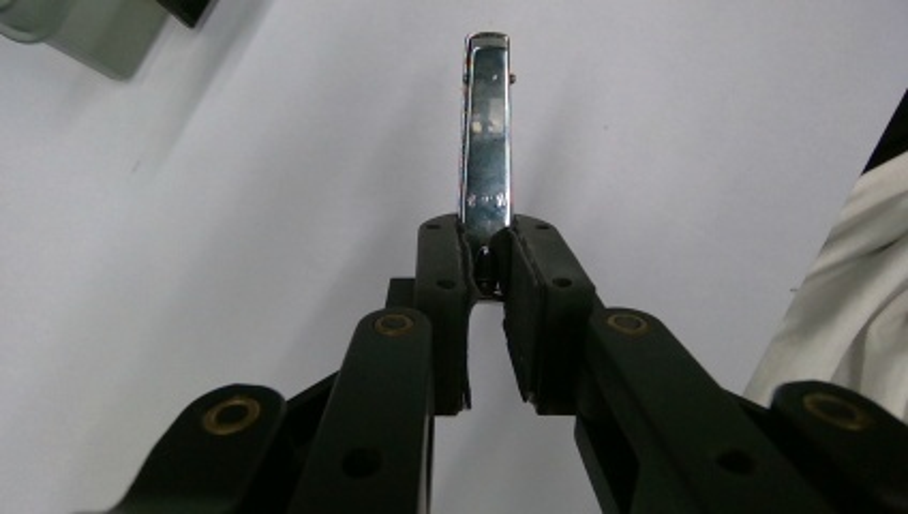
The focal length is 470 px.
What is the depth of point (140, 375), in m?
0.138
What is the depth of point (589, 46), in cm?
14.5
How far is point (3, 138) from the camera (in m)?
0.137
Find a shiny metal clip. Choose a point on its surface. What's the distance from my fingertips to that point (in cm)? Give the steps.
Where the fingertips would meet: pixel (495, 265), depth ≈ 11.2 cm
Shiny metal clip: pixel (487, 140), depth ≈ 9.3 cm
Ahead = object depth - fingertip depth = 9.3 - 11.2 = -1.9 cm
Right of the fingertips ≈ -0.3 cm
Down from the fingertips ≈ -2.5 cm
Total distance = √(ahead² + right² + down²) = √((-1.9)² + (-0.3)² + (-2.5)²) = 3.2 cm
